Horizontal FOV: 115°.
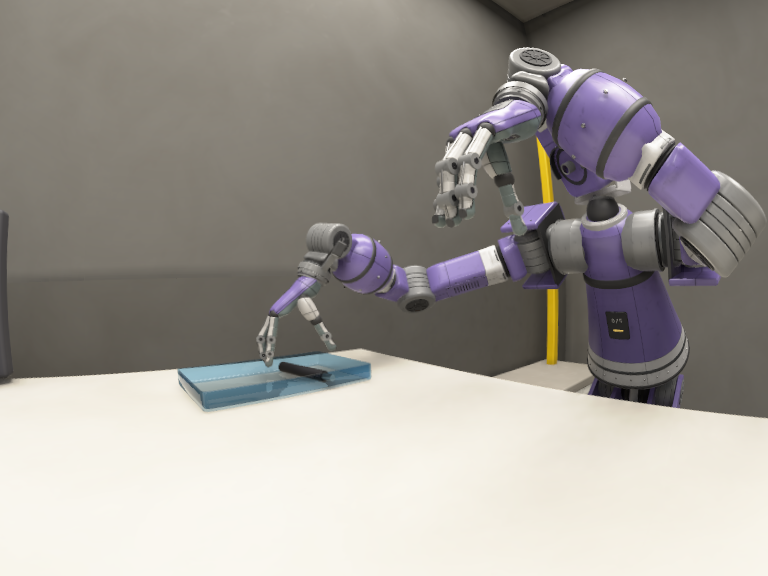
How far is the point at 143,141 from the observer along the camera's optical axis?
984mm

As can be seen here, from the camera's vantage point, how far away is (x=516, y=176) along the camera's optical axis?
209.4 cm

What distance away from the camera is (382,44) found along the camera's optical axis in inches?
60.27

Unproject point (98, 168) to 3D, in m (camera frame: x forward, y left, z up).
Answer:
(0.903, 0.875, 0.366)

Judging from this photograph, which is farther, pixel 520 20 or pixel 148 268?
pixel 520 20

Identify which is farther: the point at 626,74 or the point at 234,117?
the point at 626,74

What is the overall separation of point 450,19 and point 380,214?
4.448 ft

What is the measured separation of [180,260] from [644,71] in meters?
2.583

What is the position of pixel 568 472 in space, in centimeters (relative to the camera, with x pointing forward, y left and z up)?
(28.0, -16.1, -16.1)

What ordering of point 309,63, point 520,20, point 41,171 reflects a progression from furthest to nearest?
point 520,20 → point 309,63 → point 41,171

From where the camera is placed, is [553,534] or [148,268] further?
[148,268]

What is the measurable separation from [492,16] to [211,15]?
189.5 centimetres

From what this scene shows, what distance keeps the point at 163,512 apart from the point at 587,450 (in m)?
0.380

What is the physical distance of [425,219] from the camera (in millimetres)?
1663

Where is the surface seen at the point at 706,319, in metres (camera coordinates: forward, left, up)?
(1.523, -1.718, -0.168)

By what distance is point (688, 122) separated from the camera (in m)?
1.507

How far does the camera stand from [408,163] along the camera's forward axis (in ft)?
5.282

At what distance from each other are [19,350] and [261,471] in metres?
0.981

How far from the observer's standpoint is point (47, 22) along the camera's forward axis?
0.707m

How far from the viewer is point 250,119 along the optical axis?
1197 mm

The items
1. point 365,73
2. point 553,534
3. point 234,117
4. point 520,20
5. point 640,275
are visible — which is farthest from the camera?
point 520,20

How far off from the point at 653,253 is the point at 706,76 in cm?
187.9

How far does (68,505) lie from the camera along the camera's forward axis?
0.194 m
